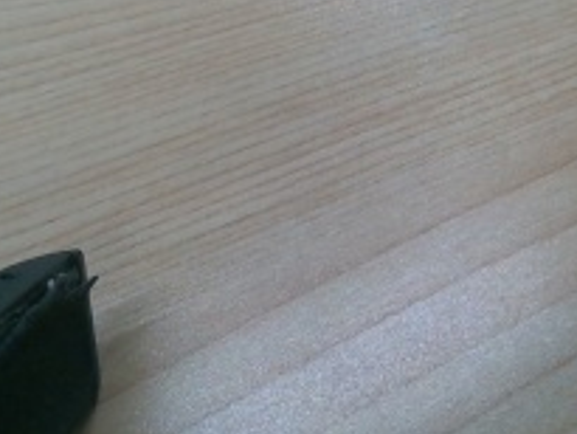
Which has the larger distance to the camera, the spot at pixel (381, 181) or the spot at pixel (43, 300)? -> The spot at pixel (381, 181) is further away.
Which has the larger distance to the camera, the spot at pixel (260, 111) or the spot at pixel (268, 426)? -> The spot at pixel (260, 111) is further away.
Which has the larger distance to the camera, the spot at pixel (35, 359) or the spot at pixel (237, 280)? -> The spot at pixel (237, 280) is further away.
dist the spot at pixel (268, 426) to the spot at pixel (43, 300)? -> That's roughly 1.8 in.
